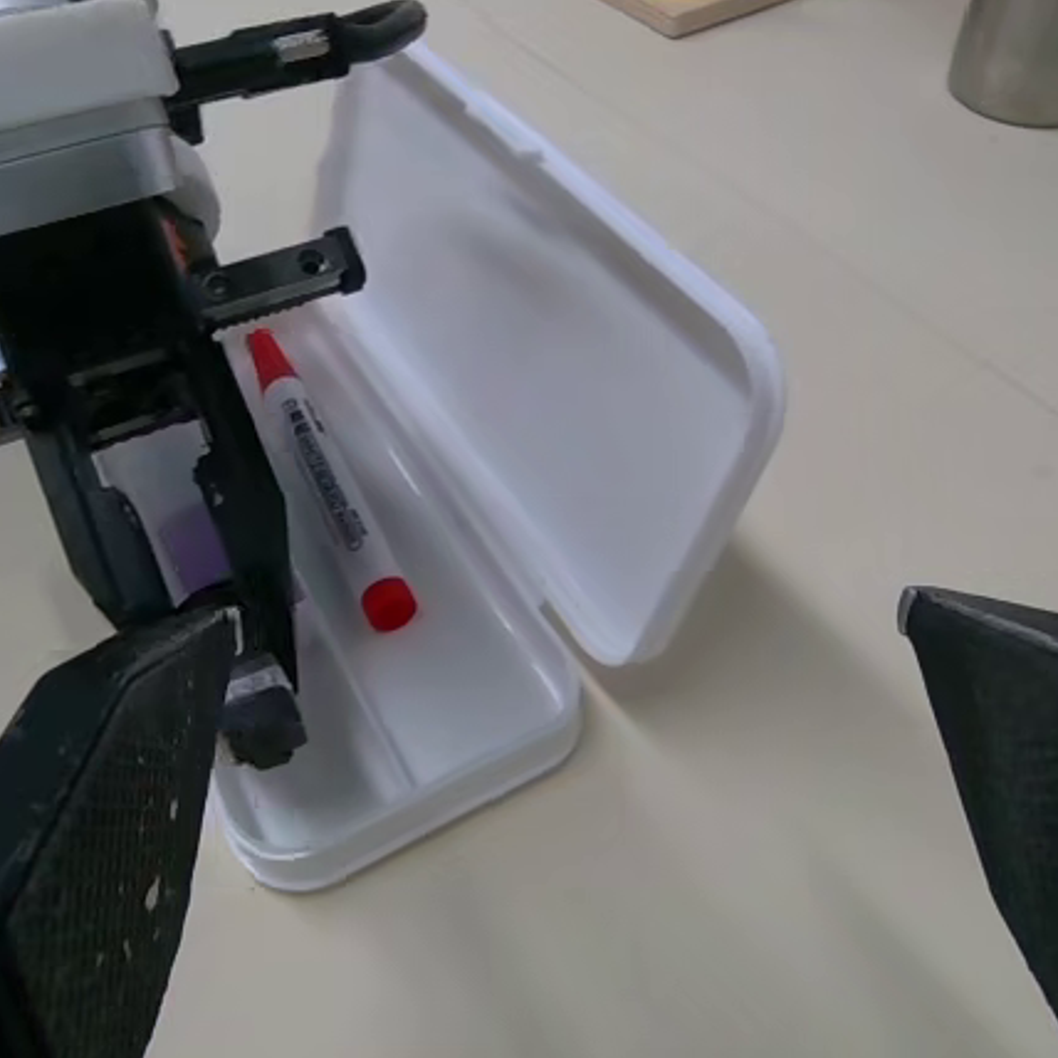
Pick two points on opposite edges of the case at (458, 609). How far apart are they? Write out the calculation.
Real size ≈ 15.4 cm
Opposite edges: (388, 853), (584, 176)
Size in pixels = √((584 - 388)² + (853 - 176)²) = 705 px
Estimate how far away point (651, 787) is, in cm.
22.3
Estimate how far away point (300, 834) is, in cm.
21.6
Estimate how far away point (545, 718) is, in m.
0.235
